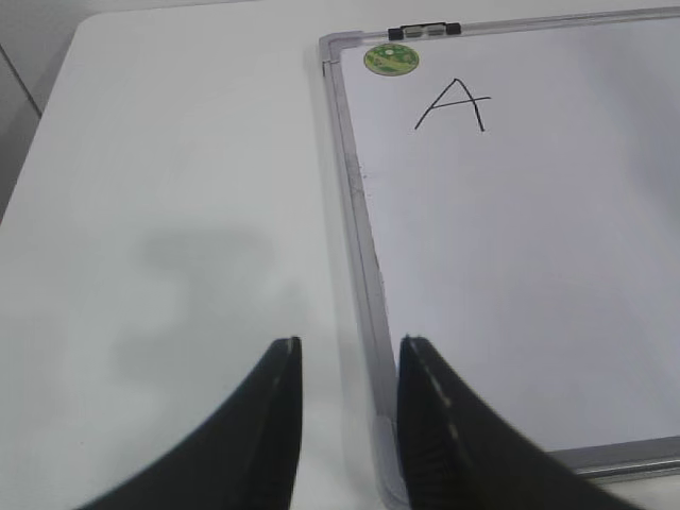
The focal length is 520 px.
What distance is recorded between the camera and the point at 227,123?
0.482 meters

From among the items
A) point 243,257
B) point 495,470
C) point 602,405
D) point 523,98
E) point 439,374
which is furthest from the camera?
point 523,98

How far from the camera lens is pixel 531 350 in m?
0.333

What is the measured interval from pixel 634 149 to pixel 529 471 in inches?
17.57

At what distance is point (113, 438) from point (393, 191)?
0.260m

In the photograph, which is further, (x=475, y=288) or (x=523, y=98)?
(x=523, y=98)

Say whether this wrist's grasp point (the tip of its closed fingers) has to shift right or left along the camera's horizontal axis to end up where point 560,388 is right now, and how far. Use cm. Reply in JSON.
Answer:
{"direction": "right", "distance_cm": 13.0}

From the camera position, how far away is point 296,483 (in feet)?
0.955

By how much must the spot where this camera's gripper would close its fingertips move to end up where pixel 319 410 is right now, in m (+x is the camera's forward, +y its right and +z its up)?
(0.196, -0.015, -0.069)

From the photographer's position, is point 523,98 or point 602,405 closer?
point 602,405

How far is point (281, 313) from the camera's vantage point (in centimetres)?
35.8

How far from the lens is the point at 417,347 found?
0.360 feet

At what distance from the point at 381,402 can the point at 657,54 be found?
45.5 cm

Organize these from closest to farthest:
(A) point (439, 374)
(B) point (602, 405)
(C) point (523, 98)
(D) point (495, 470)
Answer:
(D) point (495, 470)
(A) point (439, 374)
(B) point (602, 405)
(C) point (523, 98)

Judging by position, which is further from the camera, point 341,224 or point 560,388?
point 341,224

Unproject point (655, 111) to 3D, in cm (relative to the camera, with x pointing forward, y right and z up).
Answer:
(47.2, 28.2, 11.3)

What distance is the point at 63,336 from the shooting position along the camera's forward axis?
1.153 feet

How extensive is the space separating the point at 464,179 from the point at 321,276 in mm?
147

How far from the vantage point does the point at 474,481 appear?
0.219ft

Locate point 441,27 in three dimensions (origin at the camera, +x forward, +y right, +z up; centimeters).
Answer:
(56.4, 10.9, 22.6)

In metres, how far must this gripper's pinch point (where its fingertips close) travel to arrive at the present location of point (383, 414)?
0.204

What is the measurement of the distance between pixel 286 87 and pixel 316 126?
2.62 inches

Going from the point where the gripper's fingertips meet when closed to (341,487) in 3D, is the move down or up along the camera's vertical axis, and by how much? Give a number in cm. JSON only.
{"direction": "down", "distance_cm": 10.2}

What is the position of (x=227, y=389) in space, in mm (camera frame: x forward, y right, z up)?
(326, -70, -94)

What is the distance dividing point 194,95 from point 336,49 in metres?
0.153

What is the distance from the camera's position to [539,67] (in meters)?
0.517

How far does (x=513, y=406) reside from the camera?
0.312 meters
